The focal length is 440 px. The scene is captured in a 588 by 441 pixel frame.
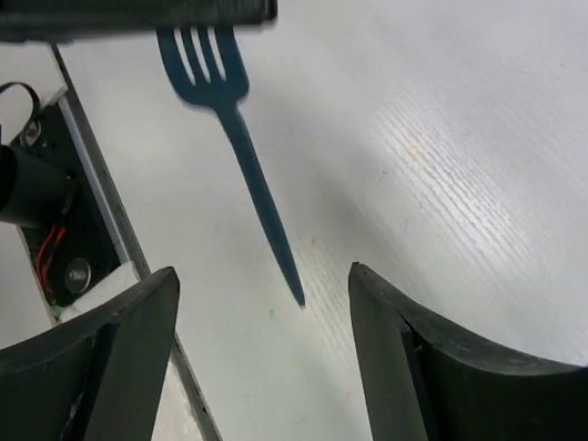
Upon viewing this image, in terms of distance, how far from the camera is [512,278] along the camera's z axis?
0.787ft

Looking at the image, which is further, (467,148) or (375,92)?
(375,92)

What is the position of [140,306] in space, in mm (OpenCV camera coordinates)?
(-38, 21, 106)

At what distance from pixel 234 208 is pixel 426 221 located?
13.4 cm

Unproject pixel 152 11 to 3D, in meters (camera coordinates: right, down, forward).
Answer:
(-0.037, -0.054, 0.111)

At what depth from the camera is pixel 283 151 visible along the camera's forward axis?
31.2cm

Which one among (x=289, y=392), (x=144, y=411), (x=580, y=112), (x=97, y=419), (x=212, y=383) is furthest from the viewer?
(x=212, y=383)

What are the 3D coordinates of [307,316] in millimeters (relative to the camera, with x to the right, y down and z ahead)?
(9, 61, 282)

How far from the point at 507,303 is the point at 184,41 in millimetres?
210

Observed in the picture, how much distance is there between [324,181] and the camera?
29.5 cm

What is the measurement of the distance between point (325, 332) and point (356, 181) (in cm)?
9.8

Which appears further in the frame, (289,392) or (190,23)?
(289,392)

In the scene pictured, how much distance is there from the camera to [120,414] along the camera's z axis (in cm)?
9.3

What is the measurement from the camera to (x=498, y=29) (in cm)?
26.8

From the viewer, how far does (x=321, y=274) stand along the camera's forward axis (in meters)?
0.28

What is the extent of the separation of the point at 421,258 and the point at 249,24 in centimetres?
18.7

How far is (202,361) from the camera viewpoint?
307 mm

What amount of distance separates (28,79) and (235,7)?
1.443 feet

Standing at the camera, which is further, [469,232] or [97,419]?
[469,232]

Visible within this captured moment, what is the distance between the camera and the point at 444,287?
25.2cm

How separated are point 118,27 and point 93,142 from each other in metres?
0.31

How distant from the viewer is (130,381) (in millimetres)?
99

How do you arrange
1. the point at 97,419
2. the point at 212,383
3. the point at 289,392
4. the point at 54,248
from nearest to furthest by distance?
1. the point at 97,419
2. the point at 289,392
3. the point at 212,383
4. the point at 54,248
